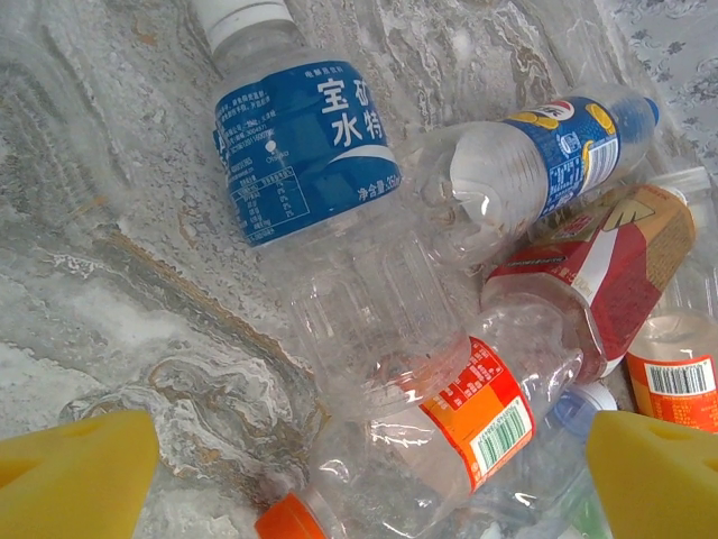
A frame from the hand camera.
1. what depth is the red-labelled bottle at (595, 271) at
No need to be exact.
21 cm
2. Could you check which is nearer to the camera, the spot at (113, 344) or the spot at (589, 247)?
The spot at (113, 344)
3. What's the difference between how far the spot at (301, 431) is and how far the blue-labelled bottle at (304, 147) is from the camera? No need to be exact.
5 cm
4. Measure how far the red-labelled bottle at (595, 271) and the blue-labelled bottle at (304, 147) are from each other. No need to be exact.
15 cm
